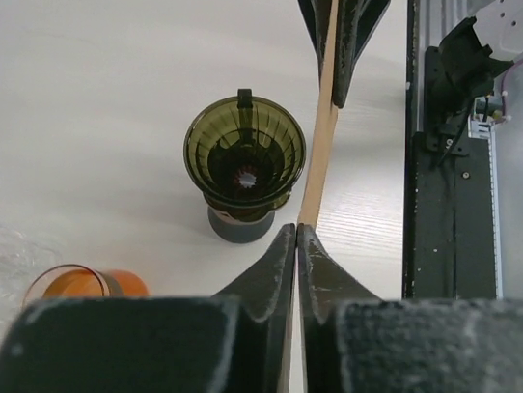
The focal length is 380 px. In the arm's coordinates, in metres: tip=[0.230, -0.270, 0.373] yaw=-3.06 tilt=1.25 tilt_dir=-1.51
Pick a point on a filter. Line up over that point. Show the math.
Filter: at (244, 146)
Going straight down, the gripper lands at: (277, 303)
Offset right in the picture ≈ -0.039 m
Offset up in the picture ≈ 0.145 m
Picture right, in the arm's axes = (cos(yaw), sin(yaw)) = (cos(-3.06), sin(-3.06)) = (-0.997, -0.082)
Picture up, in the arm's axes = (-sin(yaw), cos(yaw)) = (0.082, -0.997)
Move = offset right × picture right + offset up × picture up = -0.039 × (-0.997, -0.082) + 0.145 × (0.082, -0.997) = (0.051, -0.141) m
New position = tip + move = (0.230, -0.270) + (0.051, -0.141) = (0.281, -0.411) m
Distance to move = √(0.051² + (-0.141)²) = 0.150 m
Already lined up (within 0.02 m)? 0.150 ≥ 0.02, so no
